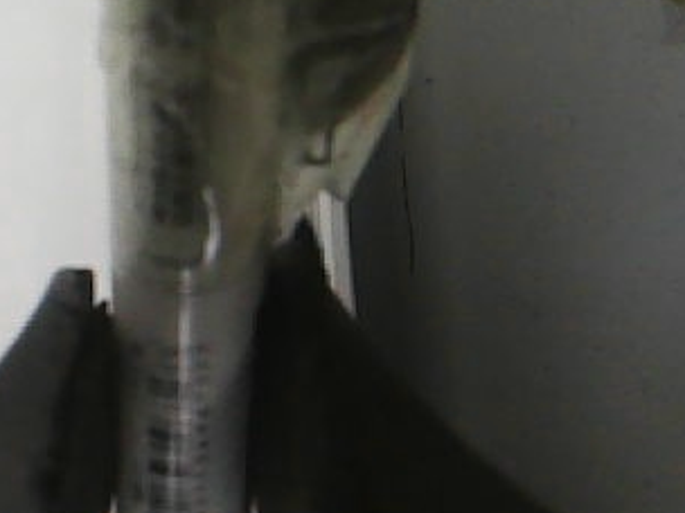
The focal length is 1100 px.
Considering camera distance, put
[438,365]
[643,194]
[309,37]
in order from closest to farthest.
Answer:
[309,37]
[643,194]
[438,365]

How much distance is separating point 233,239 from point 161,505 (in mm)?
30

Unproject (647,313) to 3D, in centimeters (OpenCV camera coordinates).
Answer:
(24.2, 4.3, 95.1)

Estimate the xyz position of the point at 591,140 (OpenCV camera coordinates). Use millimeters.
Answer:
(206, -98, 955)

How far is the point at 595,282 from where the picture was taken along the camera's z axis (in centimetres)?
96.3

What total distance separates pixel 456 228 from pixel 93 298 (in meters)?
0.90

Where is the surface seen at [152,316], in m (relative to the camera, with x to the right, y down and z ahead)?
(-0.018, 0.006, 0.104)

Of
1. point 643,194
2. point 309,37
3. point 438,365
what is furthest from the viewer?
point 438,365

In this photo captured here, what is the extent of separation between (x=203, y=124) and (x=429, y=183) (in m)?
0.92

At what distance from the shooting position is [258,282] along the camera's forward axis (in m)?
0.11

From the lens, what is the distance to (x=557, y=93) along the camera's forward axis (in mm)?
961

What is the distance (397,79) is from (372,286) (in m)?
0.92

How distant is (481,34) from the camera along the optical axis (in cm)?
97.9

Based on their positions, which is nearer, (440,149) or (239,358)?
(239,358)

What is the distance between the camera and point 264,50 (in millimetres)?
90

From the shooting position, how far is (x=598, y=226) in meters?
0.96

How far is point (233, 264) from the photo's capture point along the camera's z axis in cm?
10.1

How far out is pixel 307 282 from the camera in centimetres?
11.2

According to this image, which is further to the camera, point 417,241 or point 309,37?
point 417,241

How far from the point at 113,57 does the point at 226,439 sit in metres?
0.04

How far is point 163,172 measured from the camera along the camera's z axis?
3.71 inches

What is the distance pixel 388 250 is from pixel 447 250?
5.4 centimetres

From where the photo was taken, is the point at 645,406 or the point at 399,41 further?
the point at 645,406
